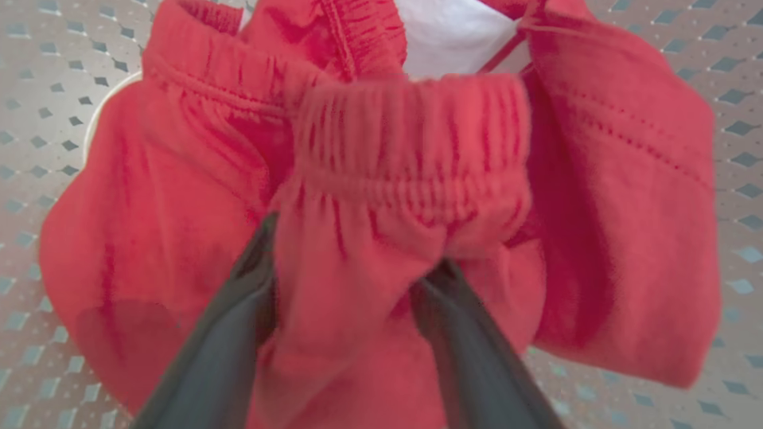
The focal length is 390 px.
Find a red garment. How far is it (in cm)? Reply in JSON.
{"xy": [581, 247], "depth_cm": 9.8}
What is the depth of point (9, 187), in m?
0.127
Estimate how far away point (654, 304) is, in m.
0.086
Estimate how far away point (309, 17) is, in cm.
13.2
